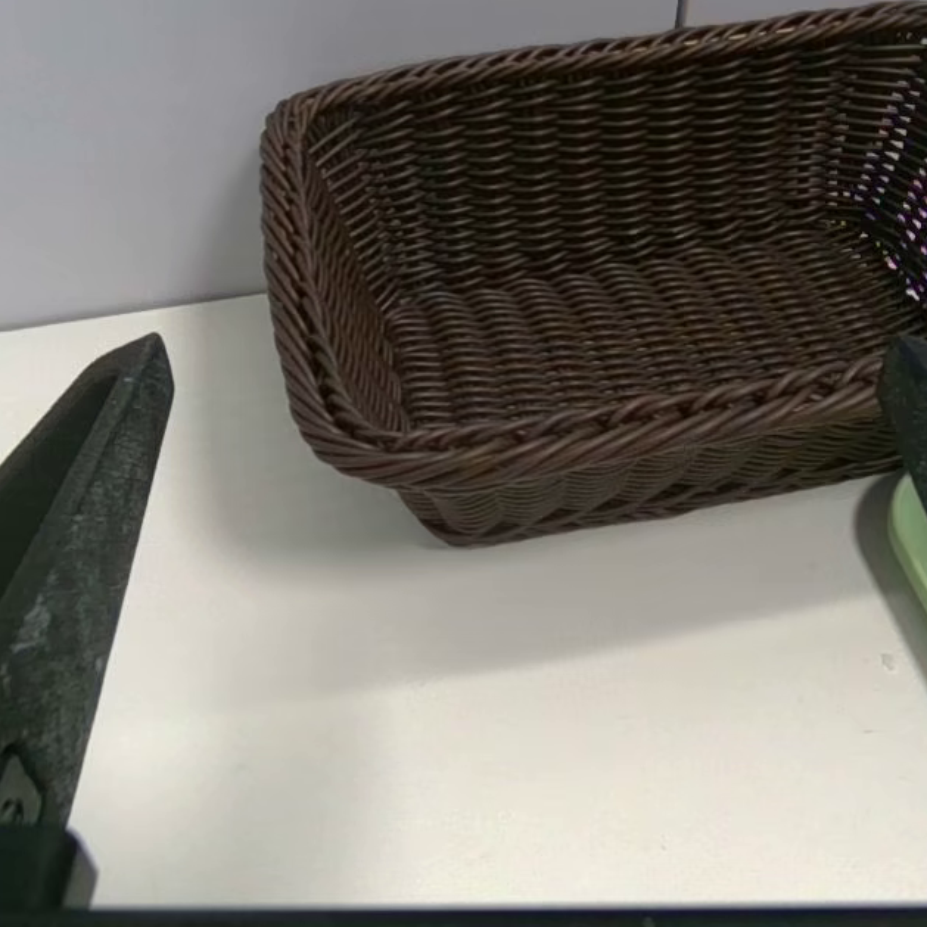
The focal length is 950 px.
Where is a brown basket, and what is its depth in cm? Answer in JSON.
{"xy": [686, 248], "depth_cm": 44.1}
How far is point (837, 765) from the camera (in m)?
0.293
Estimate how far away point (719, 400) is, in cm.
26.6
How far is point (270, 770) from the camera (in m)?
0.304
